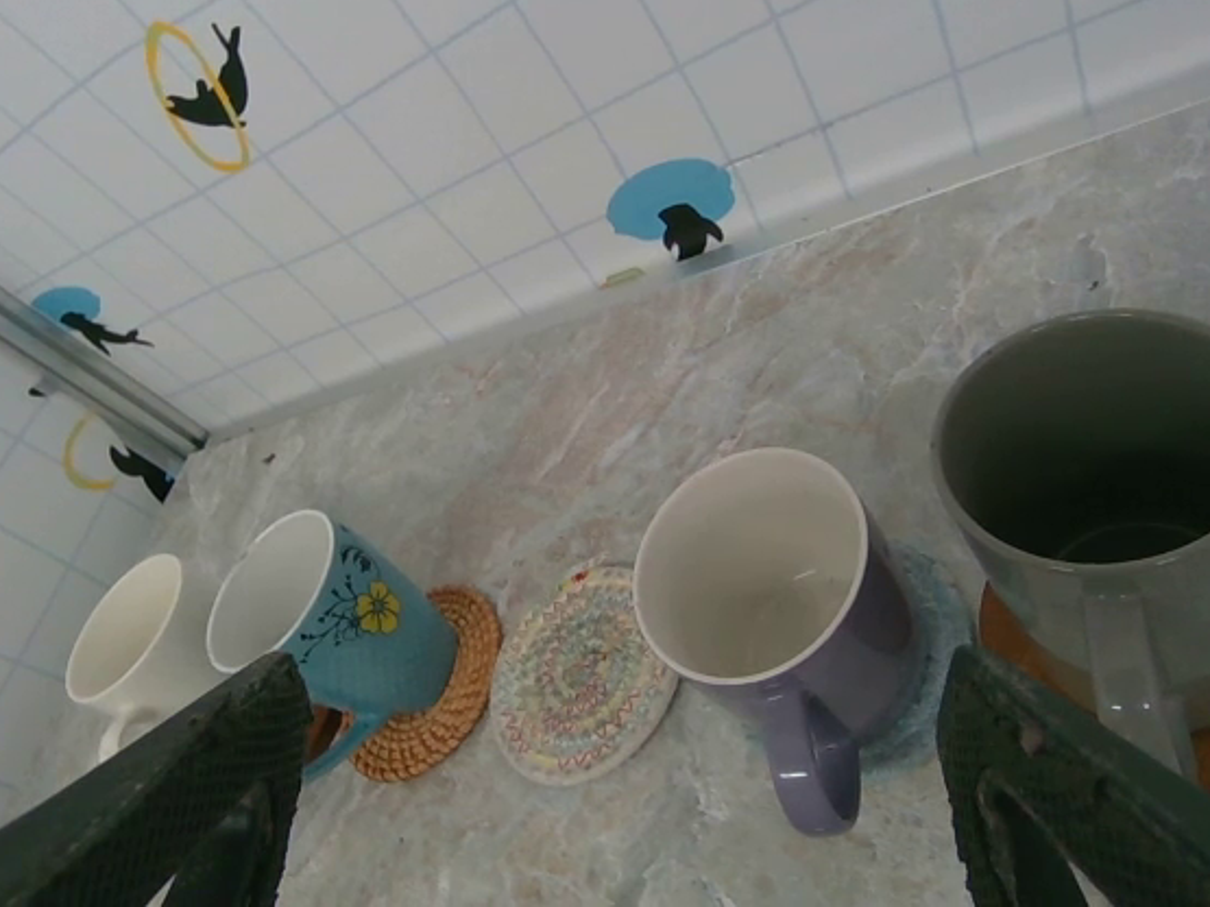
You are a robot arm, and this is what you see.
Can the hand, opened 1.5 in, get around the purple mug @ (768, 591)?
No.
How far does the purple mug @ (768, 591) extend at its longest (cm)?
11 cm.
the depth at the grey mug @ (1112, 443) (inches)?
10 in.
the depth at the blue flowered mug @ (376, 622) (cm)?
40 cm.
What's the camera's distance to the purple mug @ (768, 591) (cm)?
36 cm.
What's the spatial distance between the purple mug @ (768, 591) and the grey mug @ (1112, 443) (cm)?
15 cm.
